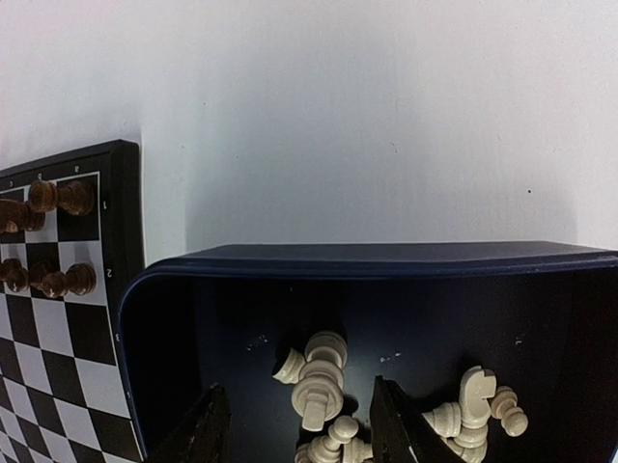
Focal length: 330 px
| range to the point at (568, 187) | 0.124 meters. |
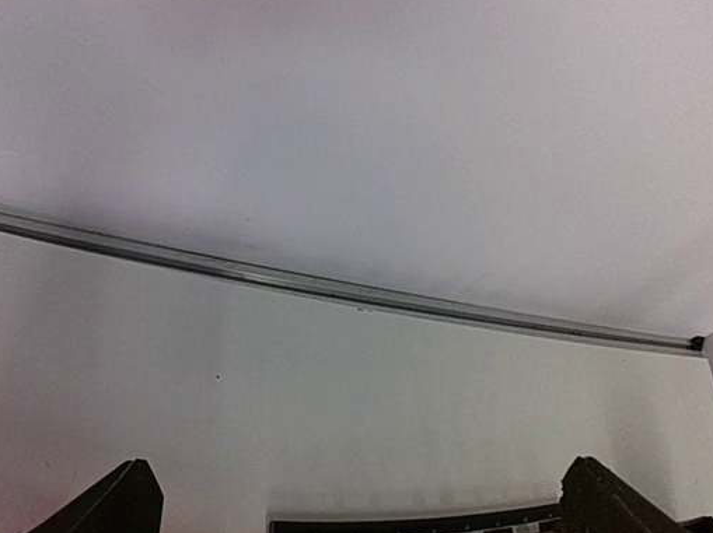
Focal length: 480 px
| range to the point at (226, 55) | 0.250 meters. |
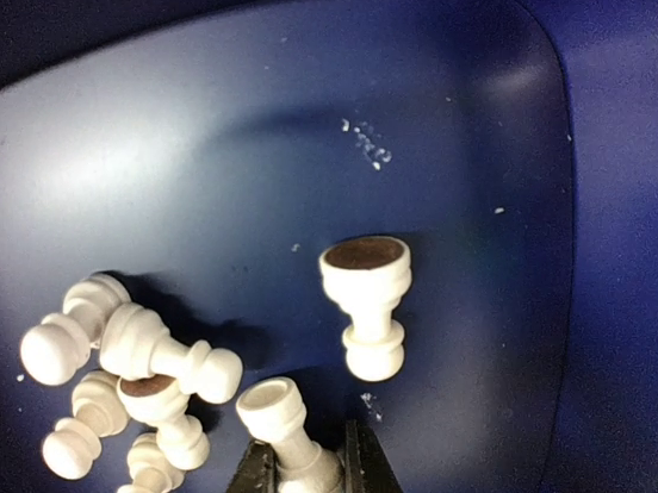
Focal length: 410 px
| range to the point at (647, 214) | 0.054 meters. |
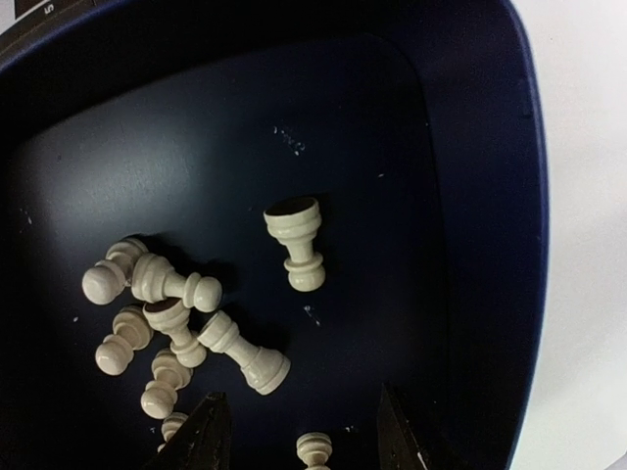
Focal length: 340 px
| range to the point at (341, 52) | 0.092 meters. |
